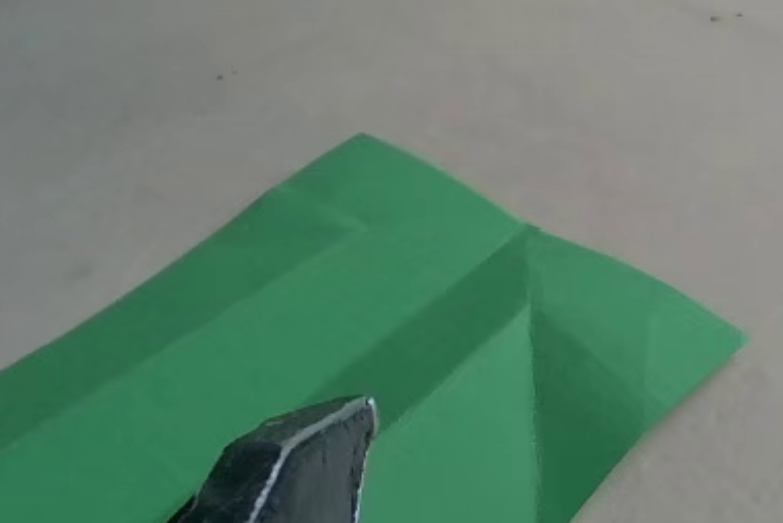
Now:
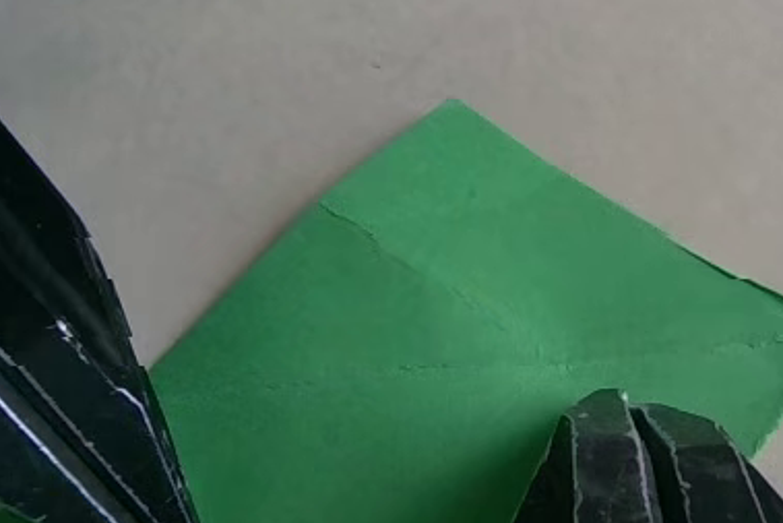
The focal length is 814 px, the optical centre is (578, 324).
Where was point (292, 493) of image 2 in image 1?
[228, 289]
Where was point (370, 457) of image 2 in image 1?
[263, 268]
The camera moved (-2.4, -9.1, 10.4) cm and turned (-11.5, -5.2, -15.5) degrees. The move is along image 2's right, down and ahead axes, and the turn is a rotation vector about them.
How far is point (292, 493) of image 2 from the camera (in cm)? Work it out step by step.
Match in image 1: (228, 289)
Lens distortion: small
With the camera's turn undone = (228, 289) rotated by (11.5, 5.2, 15.5) degrees = (344, 43)
Shift in y = 43 − 493 = -450 px
Pixels from centre = 43 − 324 = -281 px
Depth = (focal length × move down − pixels from centre × move ahead) / shift = (814 × (-9.1) − (-281) × 10.4) / (-450) = (-7407.4 − (-2922.4)) / (-450) = -4485 / (-450) = 10.0 cm
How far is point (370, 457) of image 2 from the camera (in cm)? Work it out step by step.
Match in image 1: (263, 268)
Lens distortion: small
With the camera's turn undone = (263, 268) rotated by (11.5, 5.2, 15.5) degrees = (381, 30)
Shift in y = 30 − 457 = -427 px
Pixels from centre = 30 − 324 = -294 px
Depth = (focal length × move down − pixels from centre × move ahead) / shift = (814 × (-9.1) − (-294) × 10.4) / (-427) = (-7407.4 − (-3057.6)) / (-427) = -4349.8 / (-427) = 10.2 cm
